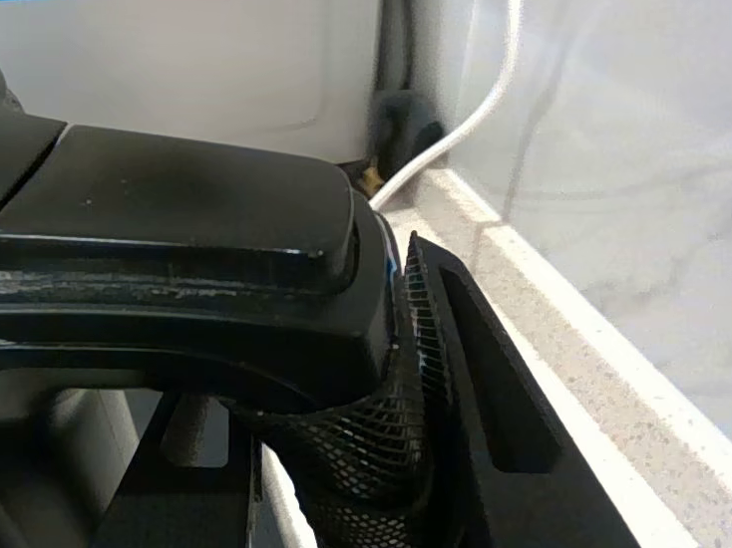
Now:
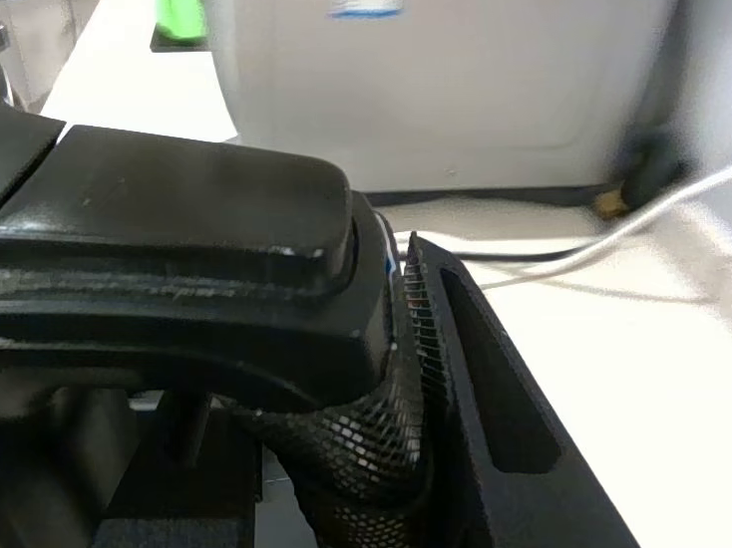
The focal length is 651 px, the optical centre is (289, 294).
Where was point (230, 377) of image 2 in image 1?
on the gripper
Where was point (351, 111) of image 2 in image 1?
[41, 114]
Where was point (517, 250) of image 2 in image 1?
hidden
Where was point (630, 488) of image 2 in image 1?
hidden
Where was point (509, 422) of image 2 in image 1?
on the gripper
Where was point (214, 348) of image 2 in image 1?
on the gripper
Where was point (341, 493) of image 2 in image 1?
on the gripper
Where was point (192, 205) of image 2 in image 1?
on the gripper
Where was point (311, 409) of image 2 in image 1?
on the gripper
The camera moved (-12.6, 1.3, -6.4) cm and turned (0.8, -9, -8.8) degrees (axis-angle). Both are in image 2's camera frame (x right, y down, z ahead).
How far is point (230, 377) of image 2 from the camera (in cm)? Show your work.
Same point in image 1: it moves with the camera, so can't triangulate
Depth: about 7.1 cm
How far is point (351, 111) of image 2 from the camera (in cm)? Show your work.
Same point in image 1: (41, 114)
Lens distortion: small
Without the rotation = (41, 114) rotated by (-0.8, 9, 8.8) degrees = (181, 105)
Shift in x = 181 - 351 = -170 px
Pixels from centre = 181 - 289 = -108 px
Depth = (focal length * move right - pixels from centre * move ahead) / shift = (651 * (-12.6) - (-108) * (-6.4)) / (-170) = (-8202.6 - 691.2) / (-170) = -8893.8 / (-170) = 52.3 cm
